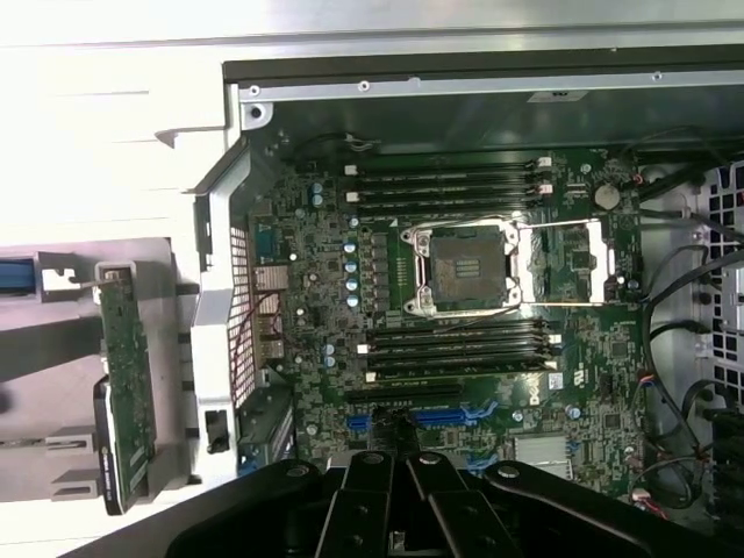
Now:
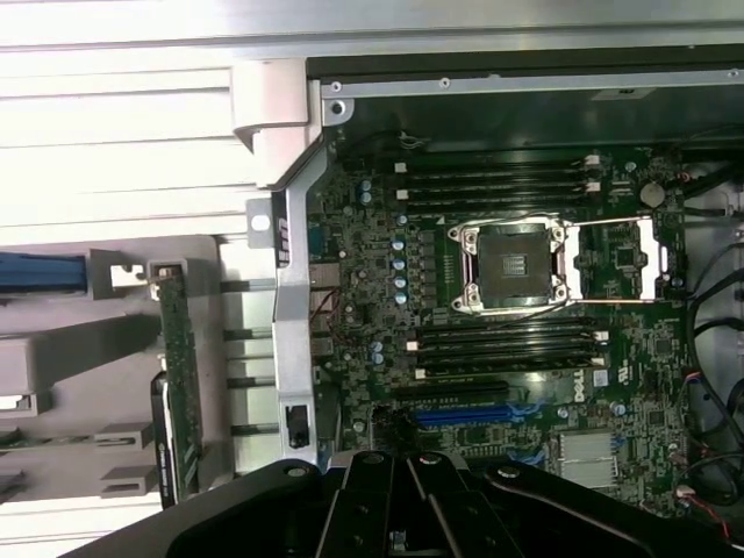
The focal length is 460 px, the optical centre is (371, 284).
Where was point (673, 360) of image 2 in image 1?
[630, 363]
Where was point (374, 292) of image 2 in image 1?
[327, 294]
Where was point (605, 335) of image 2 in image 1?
[557, 338]
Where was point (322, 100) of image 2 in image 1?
[241, 104]
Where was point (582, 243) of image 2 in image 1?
[537, 245]
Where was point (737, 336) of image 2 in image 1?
[696, 339]
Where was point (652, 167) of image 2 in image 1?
[607, 169]
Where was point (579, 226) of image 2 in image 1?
[532, 228]
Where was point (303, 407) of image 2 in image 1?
[224, 412]
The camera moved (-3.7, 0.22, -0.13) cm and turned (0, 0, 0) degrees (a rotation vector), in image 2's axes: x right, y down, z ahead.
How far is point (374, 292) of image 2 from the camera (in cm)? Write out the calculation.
Same point in image 1: (327, 294)
Lens distortion: small
Without the rotation = (327, 294) rotated by (0, 0, 0) degrees = (327, 294)
Parallax in x = 327 - 374 = -47 px
Pixels from centre = 327 - 371 = -44 px
Depth = (focal length * move right - pixels from centre * move ahead) / parallax = (460 * (-3.7) - (-44) * (-0.13)) / (-47) = (-1702 - 5.72) / (-47) = -1707.72 / (-47) = 36.3 cm
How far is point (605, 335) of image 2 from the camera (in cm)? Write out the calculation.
Same point in image 1: (557, 338)
Lens distortion: small
Without the rotation = (557, 338) rotated by (0, 0, 0) degrees = (557, 338)
Parallax in x = 557 - 605 = -48 px
Pixels from centre = 557 - 371 = 186 px
Depth = (focal length * move right - pixels from centre * move ahead) / parallax = (460 * (-3.7) - 186 * (-0.13)) / (-48) = (-1702 - (-24.18)) / (-48) = -1677.82 / (-48) = 35.0 cm
